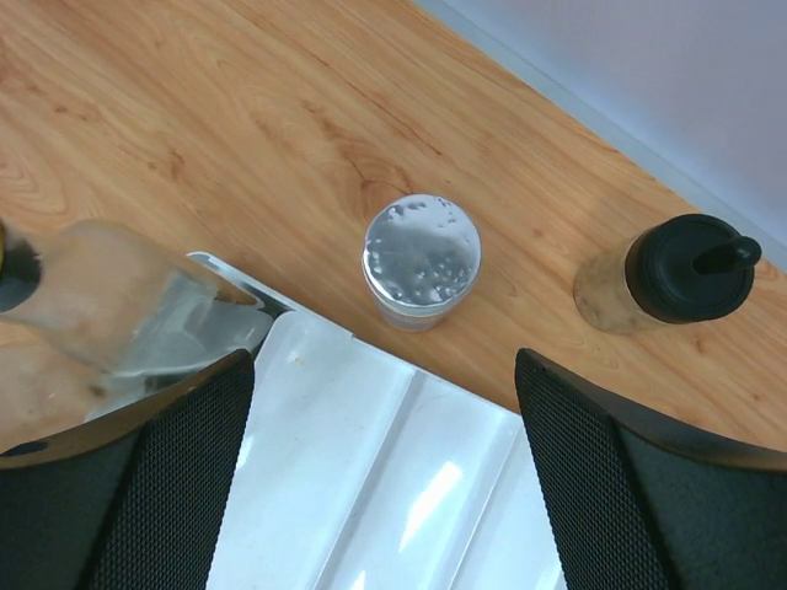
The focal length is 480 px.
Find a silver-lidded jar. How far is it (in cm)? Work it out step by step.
Location: (422, 246)
Edges: (375, 296), (466, 216)
Size in pixels = √((466 − 375)² + (296 − 216)²) = 121 px
True size ≈ 5.8 cm
Depth = focal length × true size ÷ size in pixels = 480 × 5.8 ÷ 121 = 23.0 cm
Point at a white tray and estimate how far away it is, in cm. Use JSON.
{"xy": [384, 478], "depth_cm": 35.0}
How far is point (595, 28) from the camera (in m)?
0.34
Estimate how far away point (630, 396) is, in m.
0.36
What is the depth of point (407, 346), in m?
0.37
